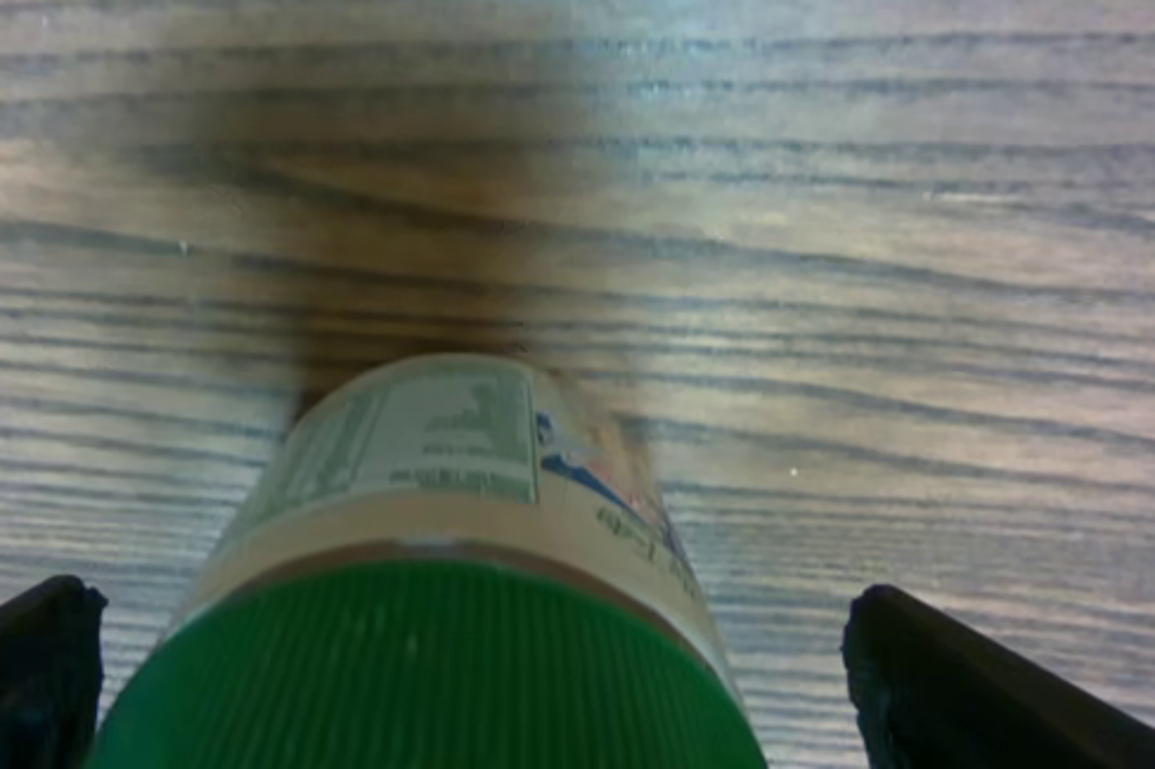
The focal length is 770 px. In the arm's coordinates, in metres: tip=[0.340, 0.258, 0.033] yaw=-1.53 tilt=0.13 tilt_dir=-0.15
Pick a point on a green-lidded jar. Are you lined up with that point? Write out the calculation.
Green-lidded jar: at (446, 616)
Where the gripper would land: (485, 476)
Offset right in the picture ≈ -0.003 m
Offset up in the picture ≈ 0.022 m (measured in the arm's xy plane; from this camera angle, the point appears below the landing spot)
Picture right, in the arm's axes = (cos(yaw), sin(yaw)) = (cos(-1.53), sin(-1.53)) = (0.041, -0.999)
Picture up, in the arm's axes = (-sin(yaw), cos(yaw)) = (0.999, 0.041)
Move = offset right × picture right + offset up × picture up = -0.003 × (0.041, -0.999) + 0.022 × (0.999, 0.041) = (0.022, 0.004) m
New position = tip + move = (0.340, 0.258) + (0.022, 0.004) = (0.362, 0.262) m
Distance to move = √(0.022² + 0.004²) = 0.022 m
Lined up (within 0.02 m)? 0.022 ≥ 0.02, so no
